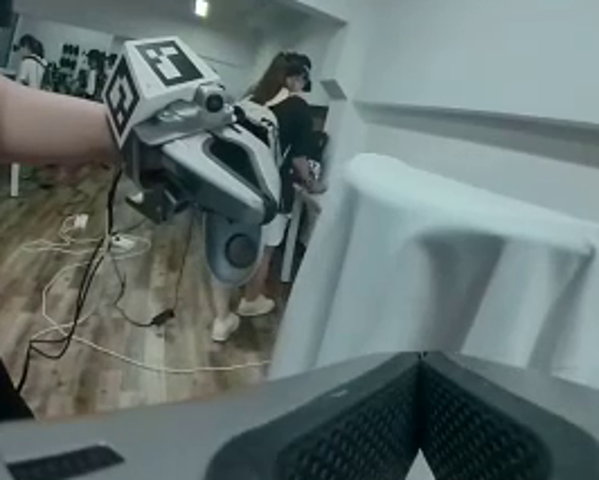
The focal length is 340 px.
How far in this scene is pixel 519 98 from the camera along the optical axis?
3.883 ft

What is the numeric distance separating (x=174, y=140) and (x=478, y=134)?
5.629 feet

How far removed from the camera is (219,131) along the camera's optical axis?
0.333 m

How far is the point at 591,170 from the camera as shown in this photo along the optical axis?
0.985m

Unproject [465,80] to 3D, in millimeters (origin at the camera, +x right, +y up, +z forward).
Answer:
(825, 846, 1509)

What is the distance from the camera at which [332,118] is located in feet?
9.823

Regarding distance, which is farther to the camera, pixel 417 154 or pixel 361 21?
pixel 361 21

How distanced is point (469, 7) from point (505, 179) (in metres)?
1.032

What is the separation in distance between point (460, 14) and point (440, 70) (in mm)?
364

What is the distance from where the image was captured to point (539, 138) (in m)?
1.216

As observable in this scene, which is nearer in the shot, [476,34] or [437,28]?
[476,34]

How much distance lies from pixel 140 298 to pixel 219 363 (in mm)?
716

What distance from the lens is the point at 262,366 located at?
183.0cm

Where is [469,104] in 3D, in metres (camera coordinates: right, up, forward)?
(0.827, 0.687, 1.480)

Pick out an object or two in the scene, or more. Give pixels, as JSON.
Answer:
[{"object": "garment", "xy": [476, 280]}]

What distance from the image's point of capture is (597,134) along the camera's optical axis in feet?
3.090

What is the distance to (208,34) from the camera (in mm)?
6322

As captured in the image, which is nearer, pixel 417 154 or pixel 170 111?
pixel 170 111
